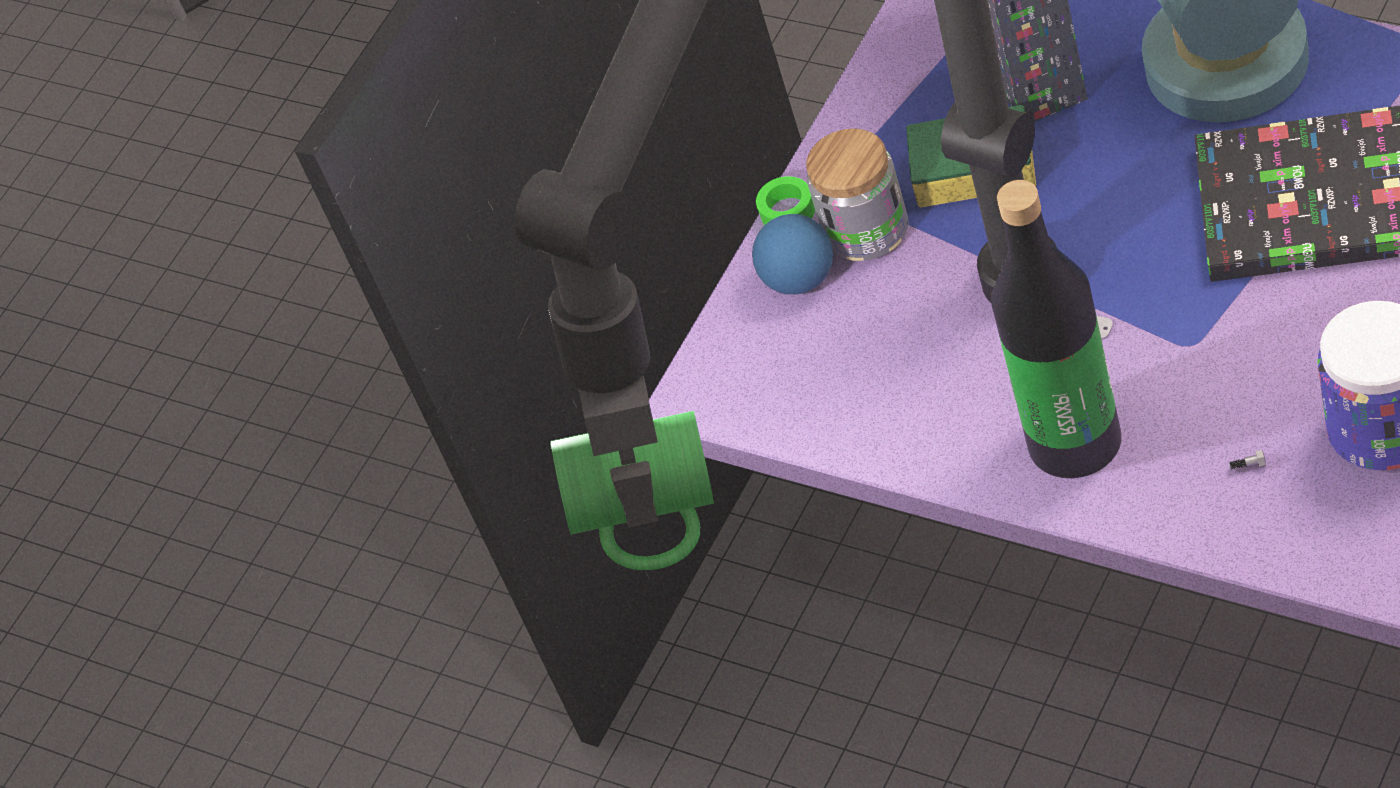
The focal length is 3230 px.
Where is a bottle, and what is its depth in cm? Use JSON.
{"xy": [1052, 345], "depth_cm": 244.6}
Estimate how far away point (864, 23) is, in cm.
383.0
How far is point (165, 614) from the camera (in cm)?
351.9
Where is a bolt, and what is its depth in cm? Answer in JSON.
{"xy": [1249, 461], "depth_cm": 253.6}
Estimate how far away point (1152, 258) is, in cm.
269.6
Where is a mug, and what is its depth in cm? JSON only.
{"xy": [669, 486], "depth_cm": 222.6}
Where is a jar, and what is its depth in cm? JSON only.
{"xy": [856, 194], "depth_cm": 270.0}
